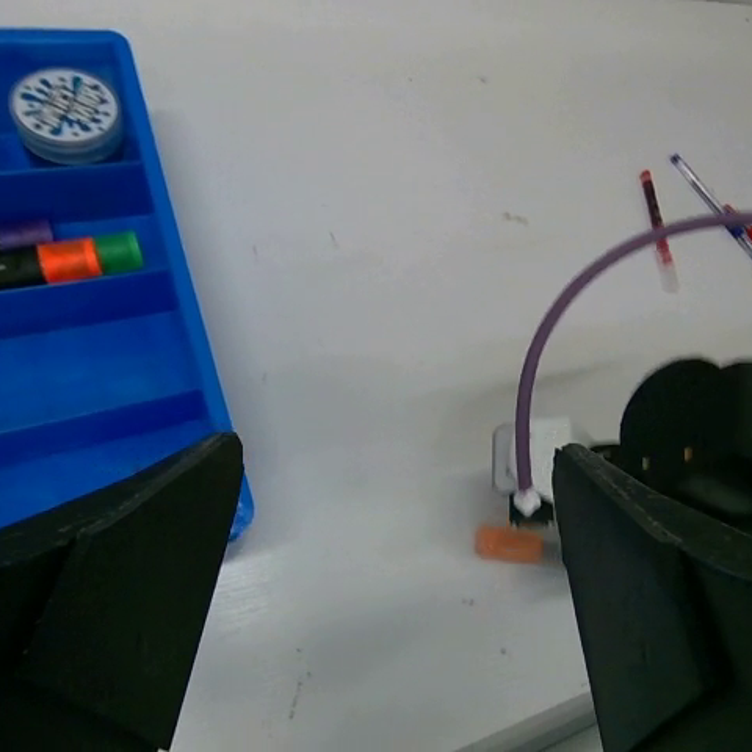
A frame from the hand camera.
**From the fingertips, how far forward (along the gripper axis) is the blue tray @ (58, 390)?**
16.0 cm

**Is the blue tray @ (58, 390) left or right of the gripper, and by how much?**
22.6 cm left

